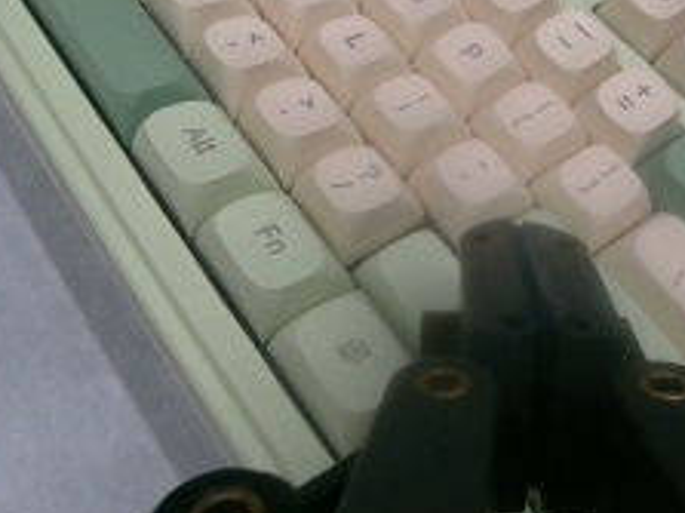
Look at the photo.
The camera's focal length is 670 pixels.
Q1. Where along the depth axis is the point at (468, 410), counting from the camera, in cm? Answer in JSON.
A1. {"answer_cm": 6.5}

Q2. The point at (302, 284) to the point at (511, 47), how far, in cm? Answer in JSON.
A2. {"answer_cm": 7.0}

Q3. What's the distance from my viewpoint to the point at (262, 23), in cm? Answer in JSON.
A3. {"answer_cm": 13.7}

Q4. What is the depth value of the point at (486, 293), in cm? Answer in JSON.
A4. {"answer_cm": 8.1}

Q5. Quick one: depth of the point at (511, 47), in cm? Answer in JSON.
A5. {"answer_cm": 13.7}

